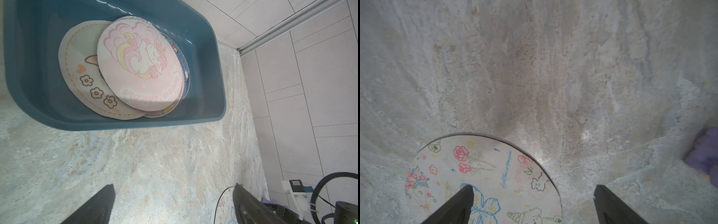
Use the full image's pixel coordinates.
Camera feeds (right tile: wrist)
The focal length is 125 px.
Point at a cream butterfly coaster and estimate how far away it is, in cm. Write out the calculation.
Position in the image: (486, 175)
Edges: (406, 179), (549, 179)
Apparent size = 549 − 406 = 143 px
True size ≈ 16.3 cm
Depth = focal length × true size ÷ apparent size = 125 × 16.3 ÷ 143 = 14.2 cm
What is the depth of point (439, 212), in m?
0.07
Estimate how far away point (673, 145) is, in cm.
11.2
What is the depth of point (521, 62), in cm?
10.6
